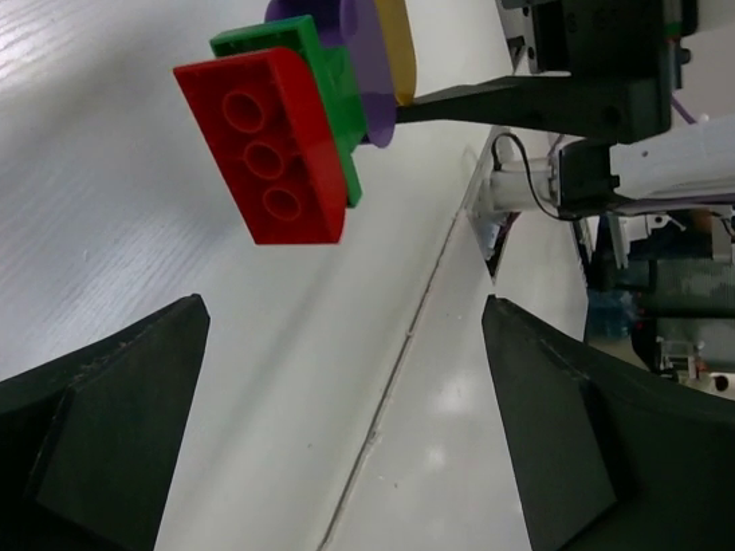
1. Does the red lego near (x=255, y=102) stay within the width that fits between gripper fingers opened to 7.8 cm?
yep
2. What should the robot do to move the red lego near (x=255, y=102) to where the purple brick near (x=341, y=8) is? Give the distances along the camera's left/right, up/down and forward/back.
right by 2.2 cm / up by 4.0 cm / forward by 3.1 cm
